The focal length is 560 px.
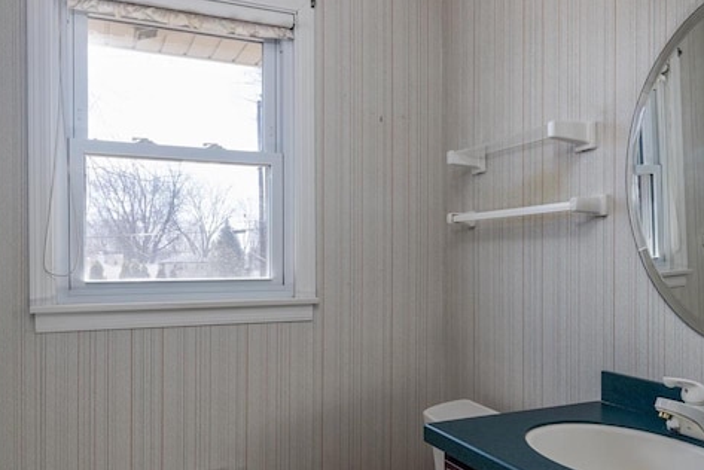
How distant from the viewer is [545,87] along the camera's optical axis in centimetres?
177

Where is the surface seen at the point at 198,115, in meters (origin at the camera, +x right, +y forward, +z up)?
(-0.54, 2.03, 0.42)

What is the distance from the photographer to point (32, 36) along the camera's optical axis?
69.8 inches

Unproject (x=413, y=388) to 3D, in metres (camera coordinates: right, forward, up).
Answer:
(0.25, 2.23, -0.62)

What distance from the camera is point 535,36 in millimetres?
1819

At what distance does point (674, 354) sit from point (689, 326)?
8cm

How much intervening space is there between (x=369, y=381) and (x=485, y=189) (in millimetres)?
854

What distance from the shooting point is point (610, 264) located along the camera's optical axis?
4.95ft

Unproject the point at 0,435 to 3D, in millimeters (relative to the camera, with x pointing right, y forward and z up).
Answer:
(-1056, 1681, -603)

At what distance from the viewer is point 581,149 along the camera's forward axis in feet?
5.29

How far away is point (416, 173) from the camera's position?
2.28m

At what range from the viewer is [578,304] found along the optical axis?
161 centimetres

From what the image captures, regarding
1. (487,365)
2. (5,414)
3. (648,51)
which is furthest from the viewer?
(487,365)

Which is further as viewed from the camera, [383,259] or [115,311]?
[383,259]

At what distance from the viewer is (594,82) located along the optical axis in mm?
1585

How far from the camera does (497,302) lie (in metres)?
1.96

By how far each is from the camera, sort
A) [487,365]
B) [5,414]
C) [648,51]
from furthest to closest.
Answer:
[487,365] > [5,414] > [648,51]

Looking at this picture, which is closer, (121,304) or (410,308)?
(121,304)

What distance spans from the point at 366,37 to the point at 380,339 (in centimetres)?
118

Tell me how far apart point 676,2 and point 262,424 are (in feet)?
5.76

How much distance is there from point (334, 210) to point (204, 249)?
0.49 meters

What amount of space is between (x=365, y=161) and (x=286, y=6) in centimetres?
62
